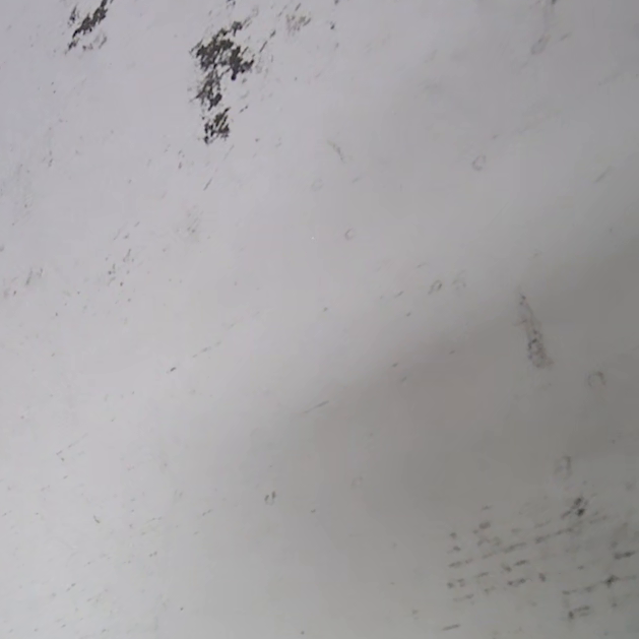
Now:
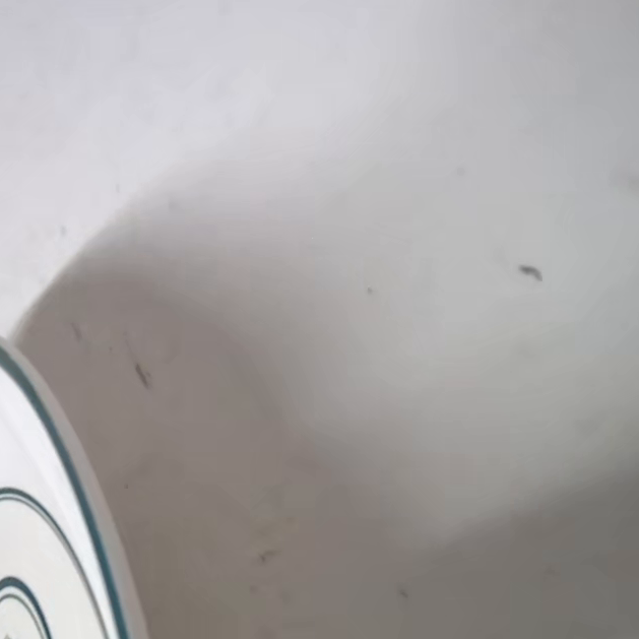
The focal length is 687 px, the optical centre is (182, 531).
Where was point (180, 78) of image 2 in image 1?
out of view
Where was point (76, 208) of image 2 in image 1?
out of view
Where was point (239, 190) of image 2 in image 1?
out of view
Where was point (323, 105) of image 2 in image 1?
out of view
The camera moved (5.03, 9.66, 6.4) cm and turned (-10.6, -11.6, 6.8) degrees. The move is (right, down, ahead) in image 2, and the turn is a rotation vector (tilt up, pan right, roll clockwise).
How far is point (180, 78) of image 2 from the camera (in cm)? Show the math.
Same point in image 1: out of view, so can't triangulate
Depth ~ 15.2 cm
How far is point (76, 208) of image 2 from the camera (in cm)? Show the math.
Same point in image 1: out of view, so can't triangulate
Depth ~ 18.2 cm
